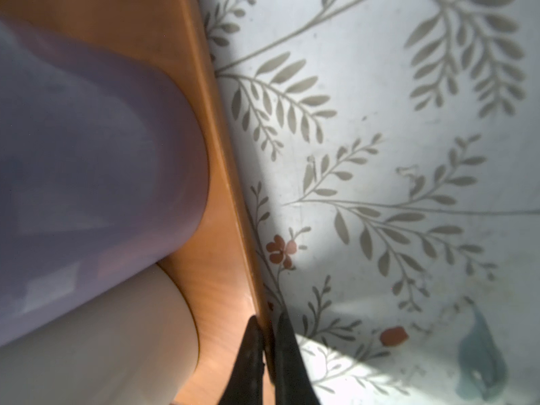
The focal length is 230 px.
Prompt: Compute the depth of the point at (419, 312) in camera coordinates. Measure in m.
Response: 0.075

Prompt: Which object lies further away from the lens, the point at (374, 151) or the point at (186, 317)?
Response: point at (186, 317)

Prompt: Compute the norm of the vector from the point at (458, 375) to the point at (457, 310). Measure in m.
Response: 0.022

